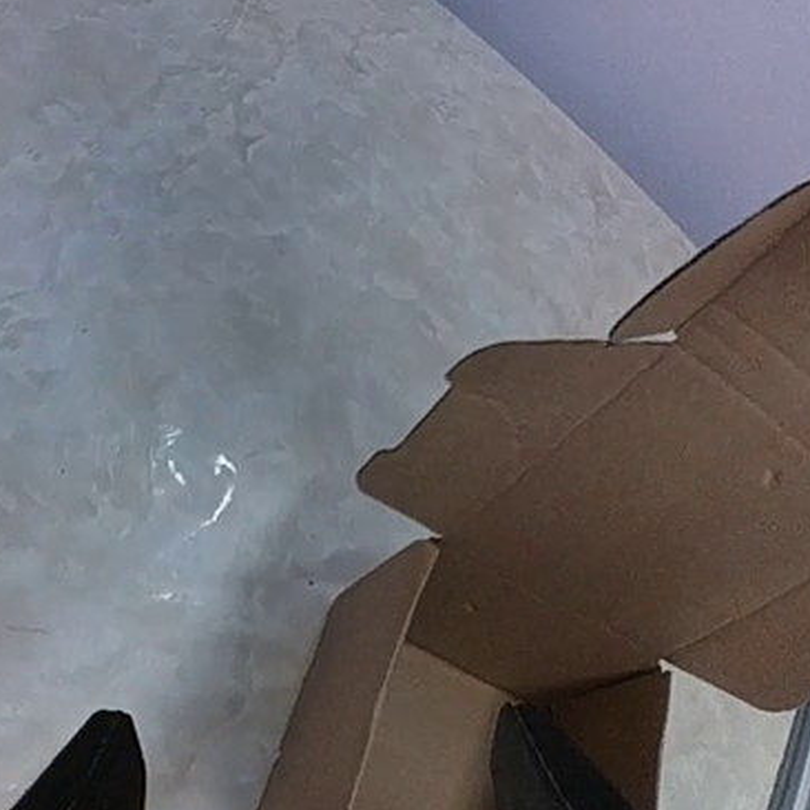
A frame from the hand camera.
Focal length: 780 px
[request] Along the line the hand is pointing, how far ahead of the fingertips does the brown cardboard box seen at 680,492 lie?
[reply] 96 mm
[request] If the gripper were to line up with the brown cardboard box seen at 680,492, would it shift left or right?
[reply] right
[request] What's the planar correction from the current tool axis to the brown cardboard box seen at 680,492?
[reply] 102 mm to the right and 32 mm down
